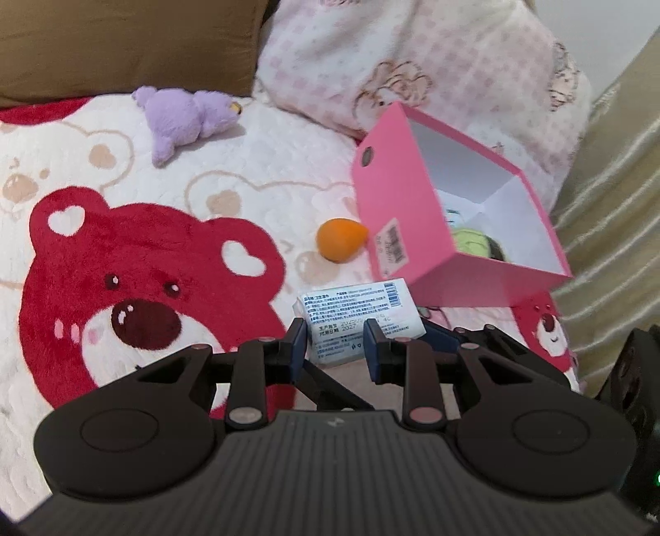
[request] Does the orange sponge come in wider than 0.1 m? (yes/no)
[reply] No
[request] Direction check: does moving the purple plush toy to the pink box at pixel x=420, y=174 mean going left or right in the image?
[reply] Right
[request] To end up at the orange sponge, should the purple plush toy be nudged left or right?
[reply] Right
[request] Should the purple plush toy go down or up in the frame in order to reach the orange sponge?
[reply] Down
